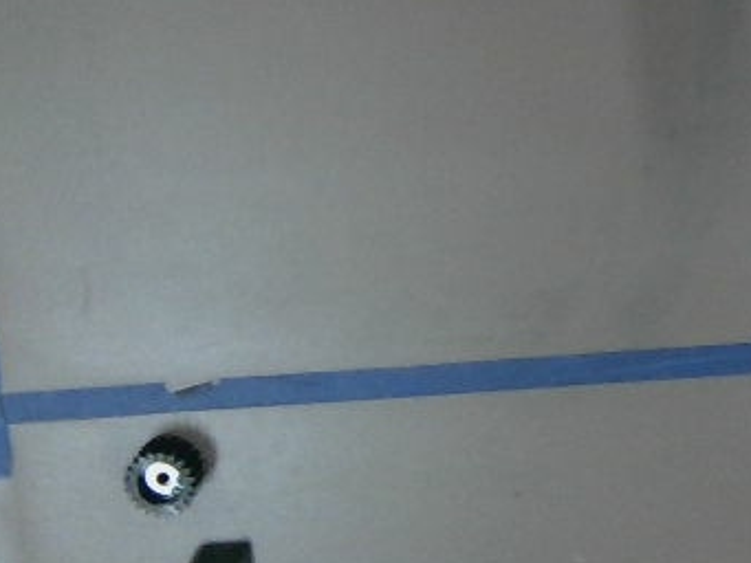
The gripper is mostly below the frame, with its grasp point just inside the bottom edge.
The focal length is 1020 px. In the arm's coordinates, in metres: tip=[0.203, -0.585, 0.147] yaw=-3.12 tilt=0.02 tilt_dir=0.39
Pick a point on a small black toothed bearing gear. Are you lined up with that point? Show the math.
Small black toothed bearing gear: pixel (164, 478)
Going straight down, the gripper lands at: (534, 324)
Error right in the picture ≈ -0.113 m
Error up in the picture ≈ -0.047 m
Picture right, in the arm's axes = (cos(yaw), sin(yaw)) = (cos(-3.12), sin(-3.12)) = (-1.000, -0.022)
Picture up, in the arm's axes = (-sin(yaw), cos(yaw)) = (0.022, -1.000)
Move = error right · picture right + error up · picture up = -0.113 · (-1.000, -0.022) + (-0.047) · (0.022, -1.000) = (0.112, 0.049) m
Target = tip + move = (0.203, -0.585) + (0.112, 0.049) = (0.315, -0.536) m
Distance to move = √(0.112² + 0.049²) = 0.122 m
Lined up (within 0.02 m)? 0.122 ≥ 0.02, so no
